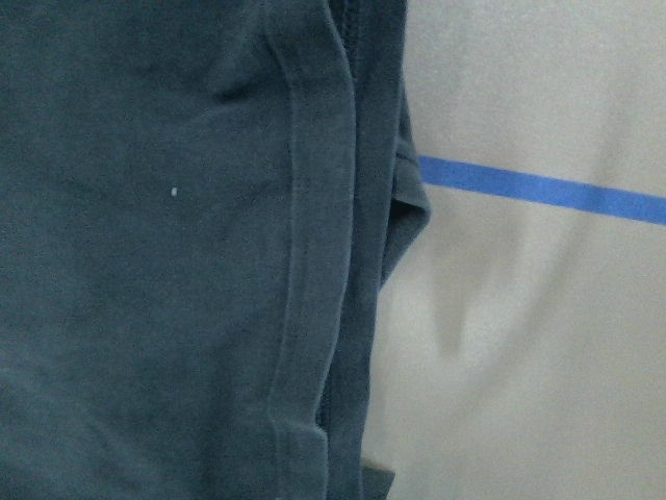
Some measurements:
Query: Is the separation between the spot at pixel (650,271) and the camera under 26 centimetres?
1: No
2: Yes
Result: 2
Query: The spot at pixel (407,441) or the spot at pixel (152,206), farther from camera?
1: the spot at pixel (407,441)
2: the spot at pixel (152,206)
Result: 1
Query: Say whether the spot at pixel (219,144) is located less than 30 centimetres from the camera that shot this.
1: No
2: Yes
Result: 2
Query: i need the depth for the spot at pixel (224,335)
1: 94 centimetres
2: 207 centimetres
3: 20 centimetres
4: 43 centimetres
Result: 3
